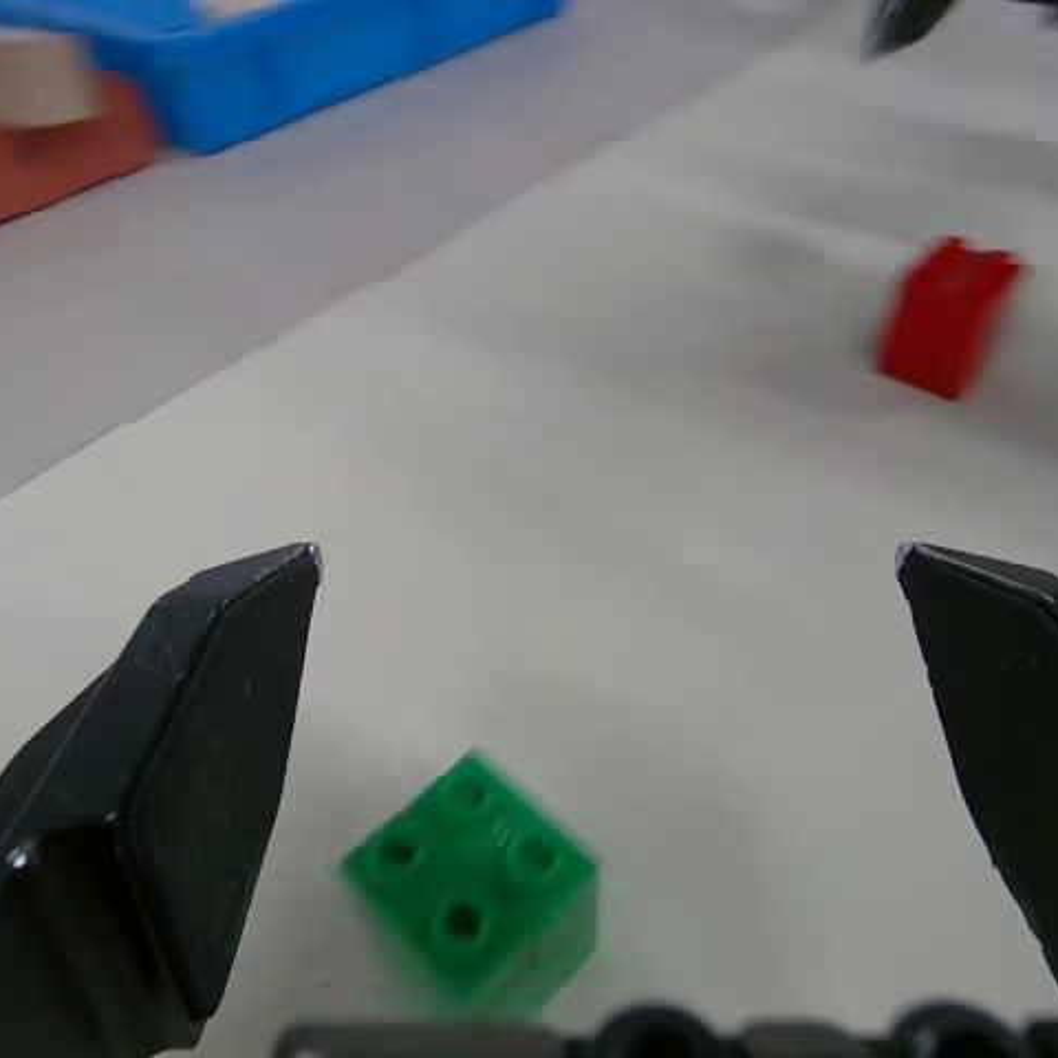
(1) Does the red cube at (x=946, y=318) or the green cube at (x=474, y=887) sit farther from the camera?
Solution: the red cube
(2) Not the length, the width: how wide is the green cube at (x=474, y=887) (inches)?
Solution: 1.2 inches, roughly.
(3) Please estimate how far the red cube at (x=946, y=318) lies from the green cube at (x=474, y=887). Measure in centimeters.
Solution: Estimated: 22.4 centimeters.
